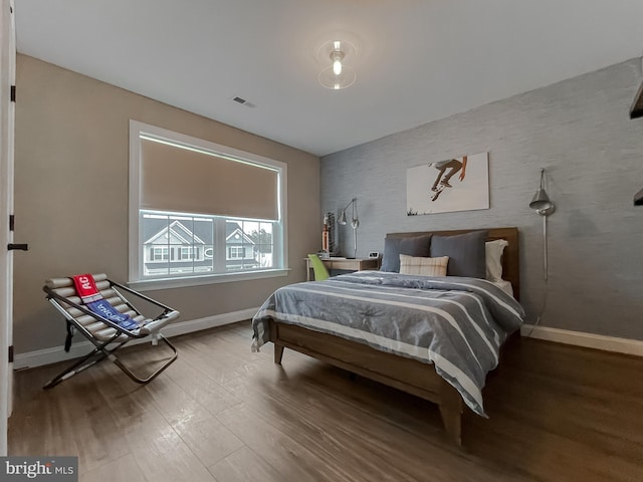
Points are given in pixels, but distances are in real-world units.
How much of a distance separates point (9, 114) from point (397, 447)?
8.78 ft

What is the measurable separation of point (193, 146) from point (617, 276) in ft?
14.6

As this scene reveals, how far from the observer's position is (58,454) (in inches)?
50.1

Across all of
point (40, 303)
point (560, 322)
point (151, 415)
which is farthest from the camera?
point (560, 322)

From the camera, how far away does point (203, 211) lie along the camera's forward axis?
3260 millimetres

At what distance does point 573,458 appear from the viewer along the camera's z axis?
1228 millimetres

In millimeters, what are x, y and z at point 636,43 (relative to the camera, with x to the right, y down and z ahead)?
(2480, -1555, 2125)

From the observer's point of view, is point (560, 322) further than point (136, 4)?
Yes

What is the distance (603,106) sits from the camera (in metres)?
2.45

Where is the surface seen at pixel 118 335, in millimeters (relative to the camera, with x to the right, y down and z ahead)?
(-1445, 674, 1916)

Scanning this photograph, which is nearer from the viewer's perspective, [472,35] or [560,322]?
[472,35]

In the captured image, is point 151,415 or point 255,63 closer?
point 151,415

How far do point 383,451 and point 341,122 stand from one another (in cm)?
333

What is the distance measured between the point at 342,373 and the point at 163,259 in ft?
7.47

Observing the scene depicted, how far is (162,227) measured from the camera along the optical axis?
3.02 metres

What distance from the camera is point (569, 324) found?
261 cm

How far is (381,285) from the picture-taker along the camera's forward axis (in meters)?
2.26

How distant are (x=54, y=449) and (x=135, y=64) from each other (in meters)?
2.76

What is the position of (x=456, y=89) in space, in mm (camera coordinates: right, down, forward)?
(1372, -1535, 2740)

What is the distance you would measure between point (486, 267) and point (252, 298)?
9.44 feet

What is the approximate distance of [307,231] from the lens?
4547 millimetres

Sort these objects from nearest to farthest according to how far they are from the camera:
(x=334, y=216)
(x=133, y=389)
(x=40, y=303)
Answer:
(x=133, y=389)
(x=40, y=303)
(x=334, y=216)

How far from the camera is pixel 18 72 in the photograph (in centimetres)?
219
